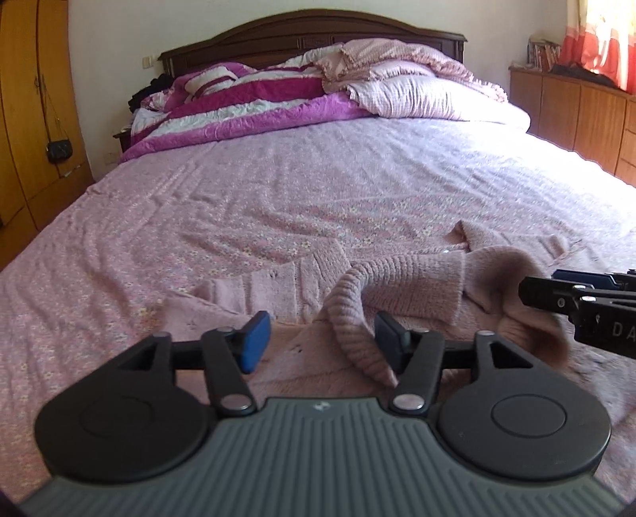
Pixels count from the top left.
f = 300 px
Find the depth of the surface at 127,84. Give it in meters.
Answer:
Maybe 1.612m.
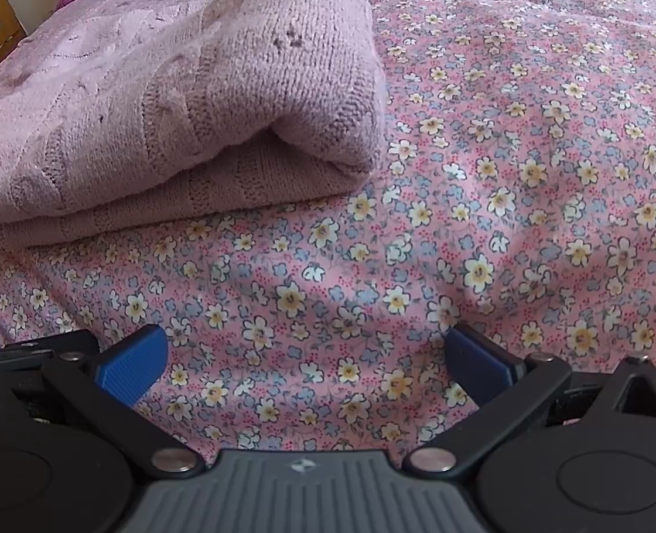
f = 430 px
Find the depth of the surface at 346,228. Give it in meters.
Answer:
Maybe 0.174m.
